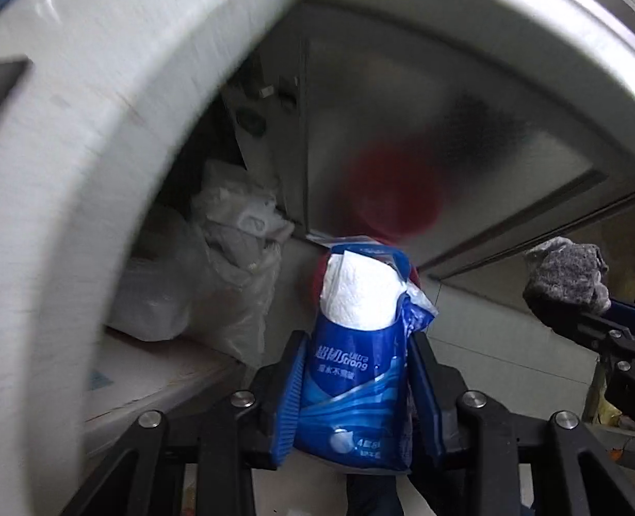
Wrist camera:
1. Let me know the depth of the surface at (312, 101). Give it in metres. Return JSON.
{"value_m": 0.296}
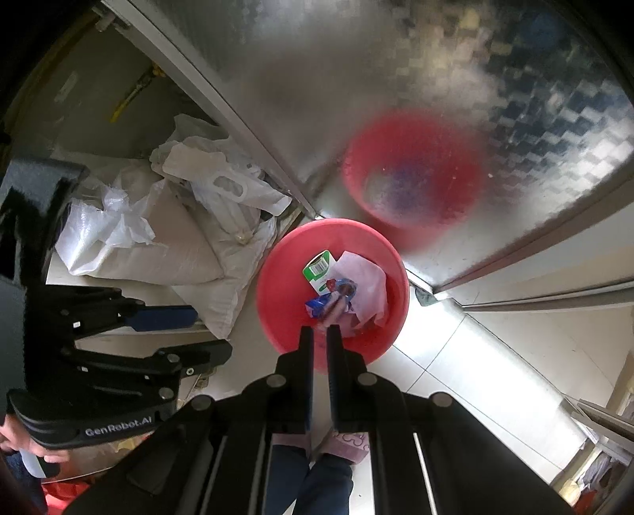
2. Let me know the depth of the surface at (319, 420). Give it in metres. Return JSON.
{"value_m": 0.523}
